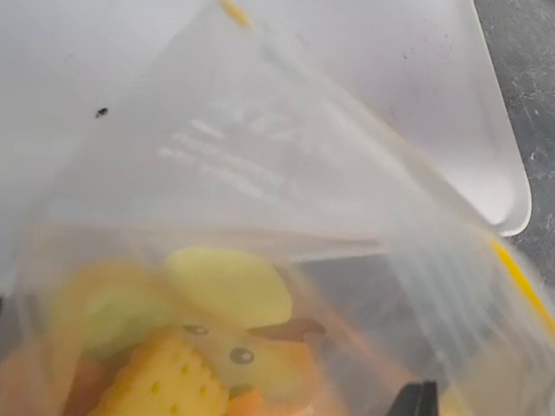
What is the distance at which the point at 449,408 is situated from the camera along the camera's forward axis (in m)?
0.11

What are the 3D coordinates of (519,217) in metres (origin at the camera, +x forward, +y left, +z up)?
(0.338, -0.147, -0.010)

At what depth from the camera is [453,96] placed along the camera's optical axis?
1.155 feet

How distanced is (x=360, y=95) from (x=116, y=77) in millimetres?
118

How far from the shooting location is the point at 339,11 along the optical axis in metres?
0.32

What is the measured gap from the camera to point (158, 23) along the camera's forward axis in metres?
0.25

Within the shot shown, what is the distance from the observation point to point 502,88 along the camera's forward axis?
39.5 centimetres

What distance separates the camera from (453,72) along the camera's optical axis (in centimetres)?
36.1

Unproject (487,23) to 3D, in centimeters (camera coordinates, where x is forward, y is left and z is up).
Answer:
(41.5, -15.9, 13.5)

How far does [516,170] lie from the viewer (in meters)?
0.35

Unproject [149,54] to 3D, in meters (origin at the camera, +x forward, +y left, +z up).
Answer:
(0.245, 0.047, 0.057)

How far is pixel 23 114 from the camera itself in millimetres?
217

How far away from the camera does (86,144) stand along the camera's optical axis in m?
0.22
